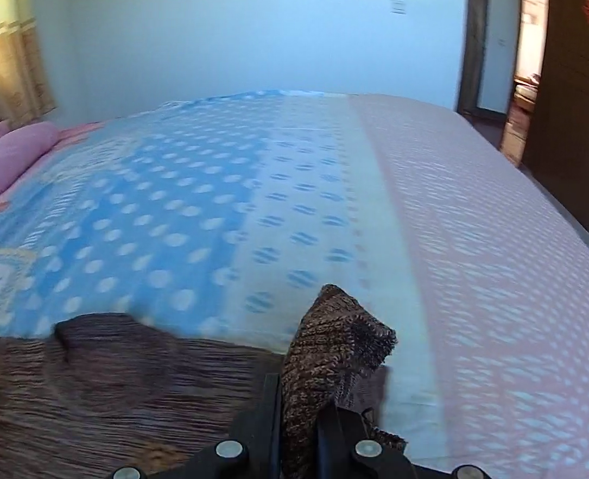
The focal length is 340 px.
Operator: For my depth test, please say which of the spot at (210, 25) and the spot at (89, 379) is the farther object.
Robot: spot at (210, 25)
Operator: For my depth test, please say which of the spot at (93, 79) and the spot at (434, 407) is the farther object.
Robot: spot at (93, 79)
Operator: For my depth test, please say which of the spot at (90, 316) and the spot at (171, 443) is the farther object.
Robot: spot at (90, 316)
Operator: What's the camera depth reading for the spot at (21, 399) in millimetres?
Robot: 247
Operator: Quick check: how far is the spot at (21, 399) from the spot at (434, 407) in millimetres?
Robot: 435
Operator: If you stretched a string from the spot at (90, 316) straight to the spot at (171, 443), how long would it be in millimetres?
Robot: 180
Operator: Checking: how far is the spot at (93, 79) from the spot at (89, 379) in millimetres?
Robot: 2304
